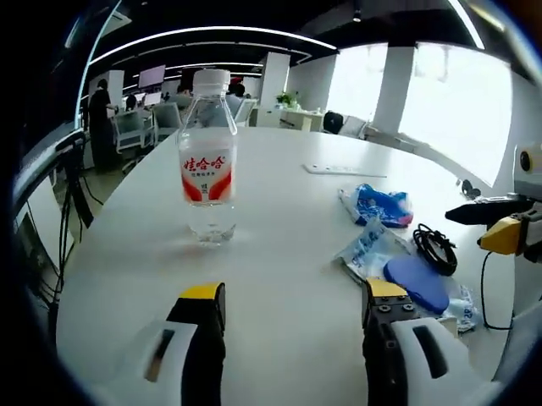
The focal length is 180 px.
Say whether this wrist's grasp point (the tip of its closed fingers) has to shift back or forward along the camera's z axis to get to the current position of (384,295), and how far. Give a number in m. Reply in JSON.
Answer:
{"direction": "back", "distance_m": 0.045}

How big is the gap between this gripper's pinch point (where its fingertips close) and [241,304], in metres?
0.054

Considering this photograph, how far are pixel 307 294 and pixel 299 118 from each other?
468.6cm

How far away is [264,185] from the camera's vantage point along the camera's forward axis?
32.5 centimetres

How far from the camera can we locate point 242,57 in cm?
428.4

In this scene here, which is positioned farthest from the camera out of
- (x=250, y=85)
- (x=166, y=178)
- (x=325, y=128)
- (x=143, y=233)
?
(x=250, y=85)

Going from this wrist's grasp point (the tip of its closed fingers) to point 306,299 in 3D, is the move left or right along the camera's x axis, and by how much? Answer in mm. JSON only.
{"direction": "right", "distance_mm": 20}

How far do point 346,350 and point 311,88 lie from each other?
588.4 cm

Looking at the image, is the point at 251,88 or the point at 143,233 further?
the point at 251,88

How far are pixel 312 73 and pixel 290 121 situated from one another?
6.222 feet

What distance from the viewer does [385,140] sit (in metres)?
2.293

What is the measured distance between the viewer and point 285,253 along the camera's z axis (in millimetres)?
200

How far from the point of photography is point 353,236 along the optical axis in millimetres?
240

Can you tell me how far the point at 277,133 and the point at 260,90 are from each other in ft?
16.820

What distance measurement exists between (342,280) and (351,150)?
0.648 meters

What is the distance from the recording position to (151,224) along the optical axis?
19.4cm

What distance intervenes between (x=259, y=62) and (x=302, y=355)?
6901mm

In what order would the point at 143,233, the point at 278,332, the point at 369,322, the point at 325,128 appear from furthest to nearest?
the point at 325,128 → the point at 143,233 → the point at 278,332 → the point at 369,322

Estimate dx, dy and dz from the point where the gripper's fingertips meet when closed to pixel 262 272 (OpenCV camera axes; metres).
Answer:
(-0.023, 0.015, 0.049)

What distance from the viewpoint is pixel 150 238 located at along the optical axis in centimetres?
17.4

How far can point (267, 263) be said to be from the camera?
0.184 m

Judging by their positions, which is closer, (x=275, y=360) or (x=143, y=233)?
(x=275, y=360)

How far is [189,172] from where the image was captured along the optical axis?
131mm

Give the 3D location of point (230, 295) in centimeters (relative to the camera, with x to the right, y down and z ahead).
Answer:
(-5.2, 8.0, 14.5)

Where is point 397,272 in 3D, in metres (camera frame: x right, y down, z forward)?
(0.131, 0.077, 0.175)

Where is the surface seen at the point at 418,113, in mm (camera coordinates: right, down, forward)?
(1993, -1438, 1894)
